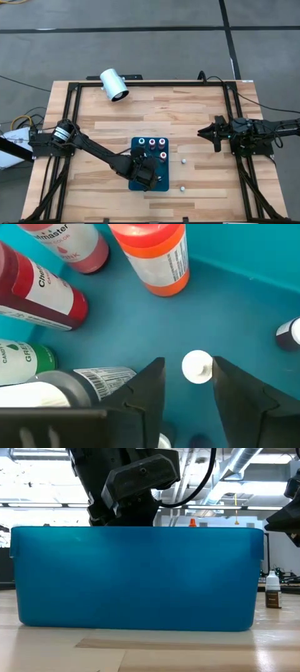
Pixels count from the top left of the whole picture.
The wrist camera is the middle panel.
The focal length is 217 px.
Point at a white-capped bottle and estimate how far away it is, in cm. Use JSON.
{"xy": [196, 368], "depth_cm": 11.4}
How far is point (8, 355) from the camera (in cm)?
11.8
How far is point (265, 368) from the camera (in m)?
0.150
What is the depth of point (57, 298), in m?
0.131
